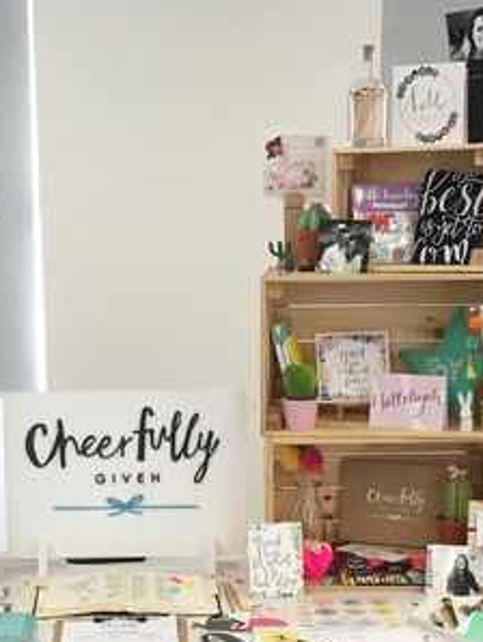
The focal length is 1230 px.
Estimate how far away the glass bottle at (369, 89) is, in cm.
210.0
